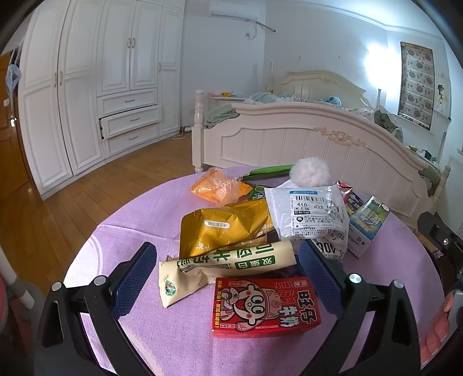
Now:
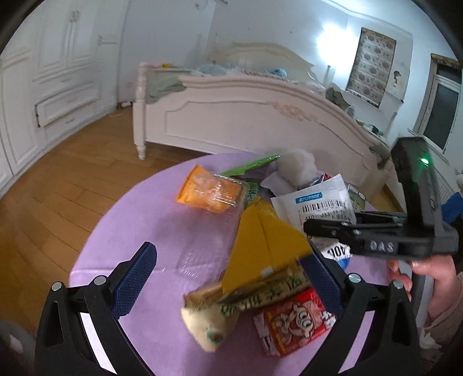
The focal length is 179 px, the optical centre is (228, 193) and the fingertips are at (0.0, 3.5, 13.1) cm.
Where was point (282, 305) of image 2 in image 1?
[237, 281]
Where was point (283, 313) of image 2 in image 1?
[234, 288]
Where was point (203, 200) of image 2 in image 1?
[211, 193]
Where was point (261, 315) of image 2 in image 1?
[215, 282]
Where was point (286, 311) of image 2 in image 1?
[238, 287]
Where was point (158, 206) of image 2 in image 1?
[177, 196]
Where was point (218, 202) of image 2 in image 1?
[223, 196]
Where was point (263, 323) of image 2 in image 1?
[214, 290]
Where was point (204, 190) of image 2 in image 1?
[213, 186]
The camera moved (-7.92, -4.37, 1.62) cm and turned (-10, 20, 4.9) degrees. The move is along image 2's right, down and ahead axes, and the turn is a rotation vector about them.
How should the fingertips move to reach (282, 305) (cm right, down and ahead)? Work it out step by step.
Match in image 1: (237, 281)
Lens distortion: too large to triangulate
Depth ≈ 11.7 cm
Right of the camera ≈ 4.3 cm
Down from the camera ≈ 9.0 cm
From the fingertips = (right, down, depth) - fingertips = (4.3, 9.0, 11.7) - (0.0, 3.5, 13.1) = (4.3, 5.5, -1.4) cm
Between the fingers? no
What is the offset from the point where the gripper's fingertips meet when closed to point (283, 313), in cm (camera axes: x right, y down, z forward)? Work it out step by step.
Match in image 1: (234, 288)
Lens distortion: too large to triangulate
Depth ≈ 11.3 cm
Right of the camera ≈ 4.4 cm
Down from the camera ≈ 9.6 cm
From the fingertips = (right, down, depth) - fingertips = (4.4, 9.6, 11.3) - (0.0, 3.5, 13.1) = (4.4, 6.1, -1.8) cm
Between the fingers? no
